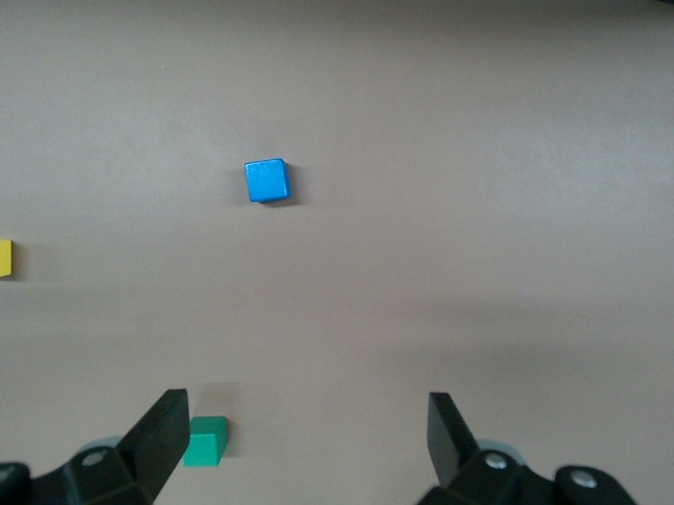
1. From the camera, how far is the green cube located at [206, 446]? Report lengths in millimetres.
558mm.
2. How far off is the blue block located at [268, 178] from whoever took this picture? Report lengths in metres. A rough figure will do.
0.52m.
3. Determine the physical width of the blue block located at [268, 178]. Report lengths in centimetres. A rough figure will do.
5cm.
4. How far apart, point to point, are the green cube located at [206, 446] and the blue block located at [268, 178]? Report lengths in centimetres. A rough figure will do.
38cm.
